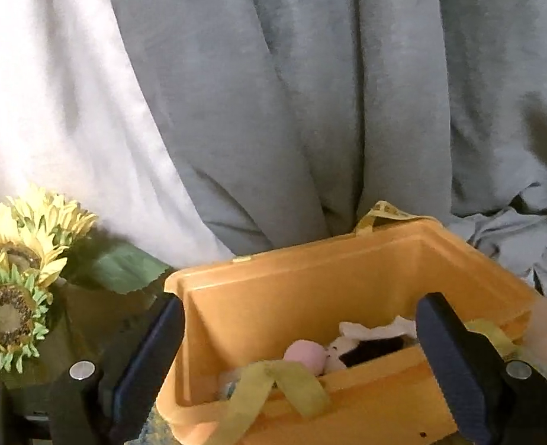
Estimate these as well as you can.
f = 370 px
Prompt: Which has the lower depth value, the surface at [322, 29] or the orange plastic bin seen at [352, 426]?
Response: The orange plastic bin seen at [352, 426].

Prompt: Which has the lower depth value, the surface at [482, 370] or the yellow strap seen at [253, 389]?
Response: The surface at [482, 370].

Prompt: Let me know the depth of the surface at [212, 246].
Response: 47.1 cm.

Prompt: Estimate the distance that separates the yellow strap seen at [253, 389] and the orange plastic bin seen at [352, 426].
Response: 10.2 cm.

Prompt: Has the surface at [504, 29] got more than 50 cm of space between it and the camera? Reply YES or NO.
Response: NO.

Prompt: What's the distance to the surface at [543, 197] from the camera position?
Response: 42.3 cm.

